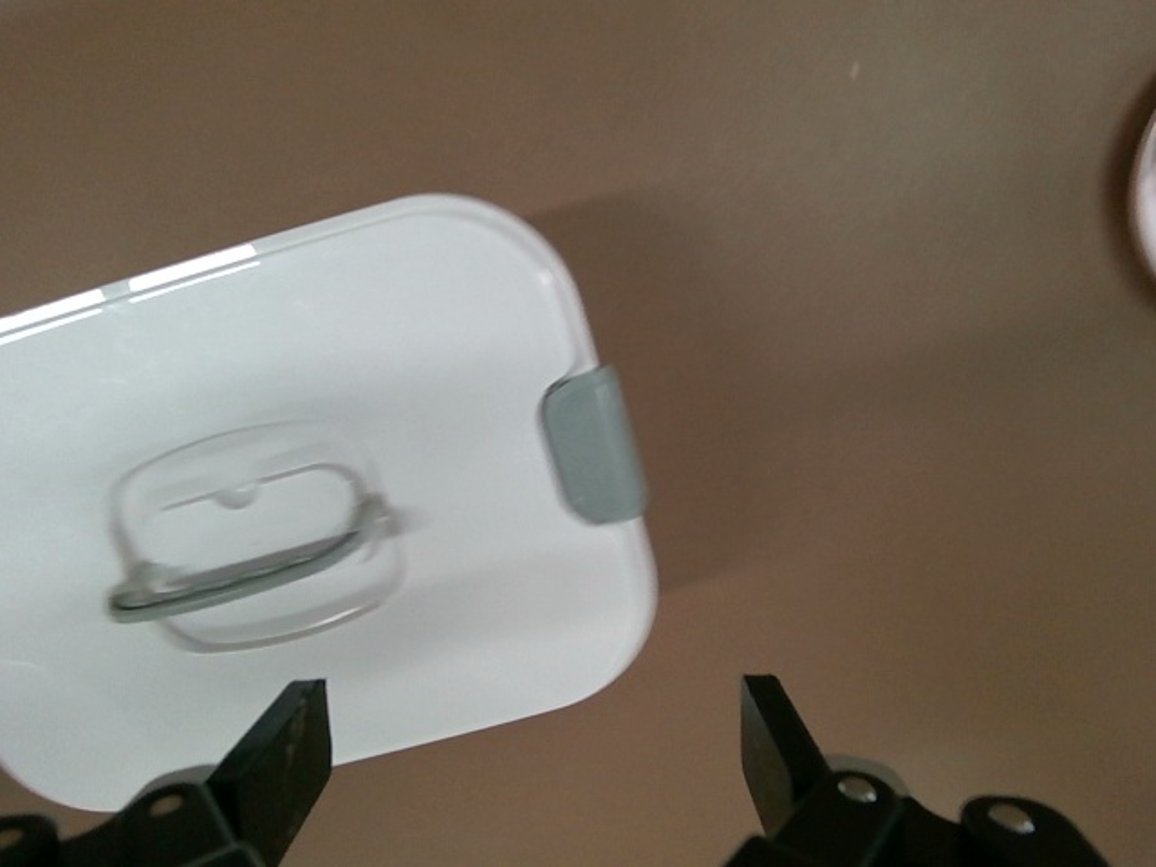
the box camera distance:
288 mm
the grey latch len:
64 mm
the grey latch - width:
36 mm
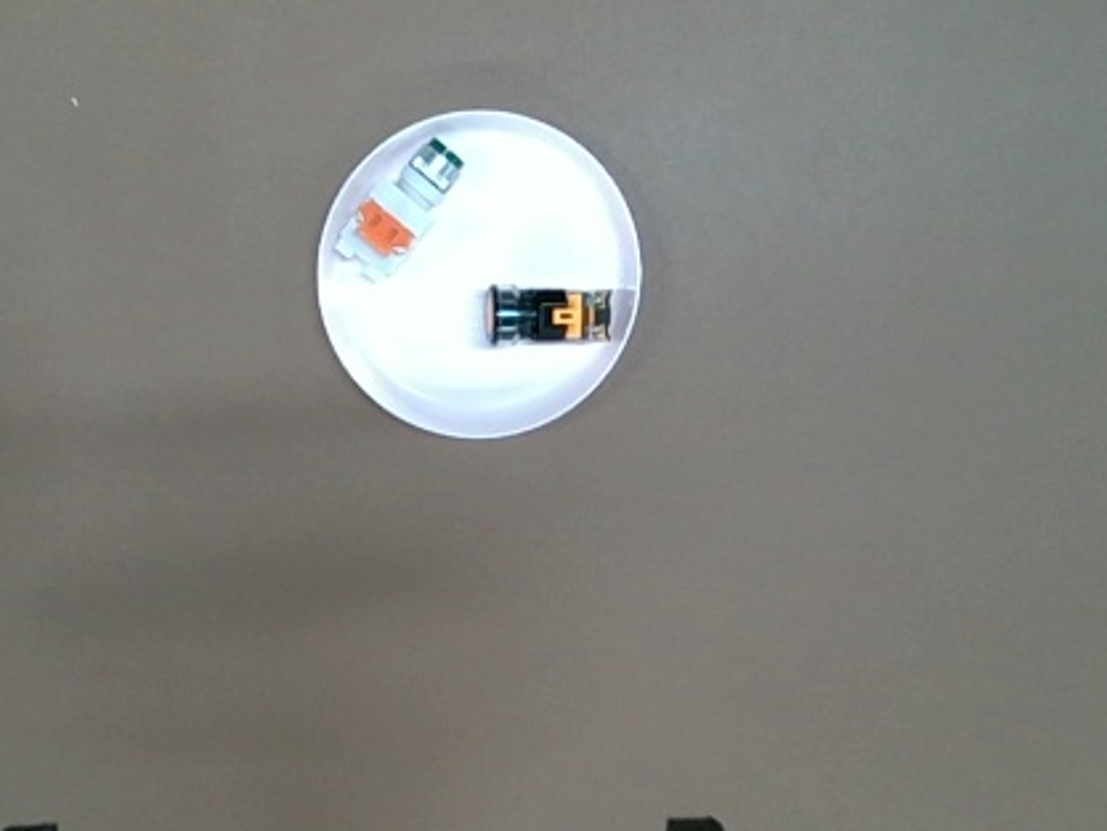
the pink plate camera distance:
615 mm
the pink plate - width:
186 mm
